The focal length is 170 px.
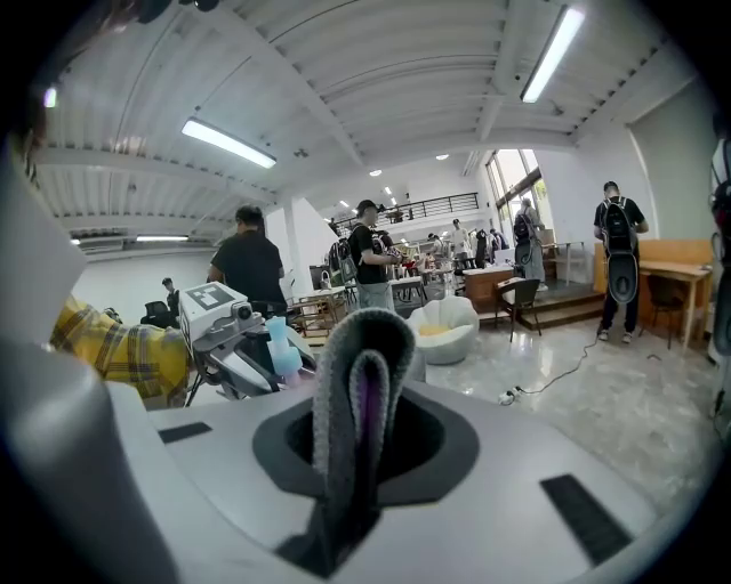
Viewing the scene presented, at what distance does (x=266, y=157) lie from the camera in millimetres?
1583

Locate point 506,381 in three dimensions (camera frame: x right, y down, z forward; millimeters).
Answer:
(1087, 706, 1070)

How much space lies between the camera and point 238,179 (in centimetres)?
217.5

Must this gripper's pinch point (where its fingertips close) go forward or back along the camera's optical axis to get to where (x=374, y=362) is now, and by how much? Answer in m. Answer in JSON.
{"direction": "back", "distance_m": 0.031}

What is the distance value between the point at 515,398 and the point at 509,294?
1.162 metres

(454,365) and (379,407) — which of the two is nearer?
(379,407)

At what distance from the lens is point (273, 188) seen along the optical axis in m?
2.809

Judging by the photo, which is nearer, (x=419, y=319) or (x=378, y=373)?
(x=378, y=373)

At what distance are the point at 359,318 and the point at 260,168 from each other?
10.922ft

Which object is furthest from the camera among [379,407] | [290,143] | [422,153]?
[422,153]

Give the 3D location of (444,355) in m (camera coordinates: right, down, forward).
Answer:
(0.690, 0.574, 1.464)

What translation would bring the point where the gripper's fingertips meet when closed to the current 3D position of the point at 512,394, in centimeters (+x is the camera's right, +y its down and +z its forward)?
(102.3, 67.0, 80.9)

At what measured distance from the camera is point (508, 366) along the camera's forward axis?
1.226 meters

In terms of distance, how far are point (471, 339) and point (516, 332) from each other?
0.904 metres

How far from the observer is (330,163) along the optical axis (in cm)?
248.9

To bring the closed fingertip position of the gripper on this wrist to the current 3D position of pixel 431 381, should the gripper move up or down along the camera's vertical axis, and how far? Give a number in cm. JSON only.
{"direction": "down", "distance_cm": 71.7}

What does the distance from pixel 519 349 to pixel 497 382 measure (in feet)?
2.033

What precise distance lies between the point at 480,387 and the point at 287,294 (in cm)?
400.1

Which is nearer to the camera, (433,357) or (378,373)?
(378,373)

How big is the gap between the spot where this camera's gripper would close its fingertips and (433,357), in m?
1.632

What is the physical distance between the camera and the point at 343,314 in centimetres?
311.6

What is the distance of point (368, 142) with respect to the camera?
209.8 centimetres

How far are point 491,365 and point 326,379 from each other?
5.923 ft

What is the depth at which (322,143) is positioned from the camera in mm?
1948

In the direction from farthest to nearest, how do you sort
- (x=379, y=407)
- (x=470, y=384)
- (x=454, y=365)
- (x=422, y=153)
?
(x=422, y=153), (x=454, y=365), (x=470, y=384), (x=379, y=407)

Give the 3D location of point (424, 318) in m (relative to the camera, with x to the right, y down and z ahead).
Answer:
(0.646, 0.307, 1.982)

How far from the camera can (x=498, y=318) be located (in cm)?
205.4
